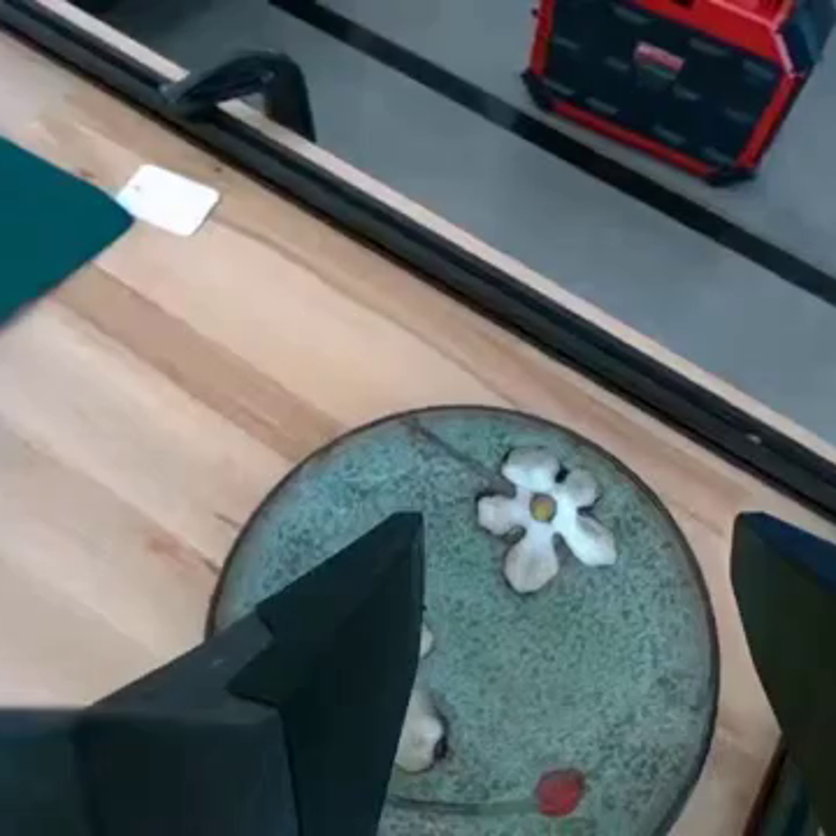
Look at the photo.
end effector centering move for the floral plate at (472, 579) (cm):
left by 3.0 and down by 13.1
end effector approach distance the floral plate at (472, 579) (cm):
19.5
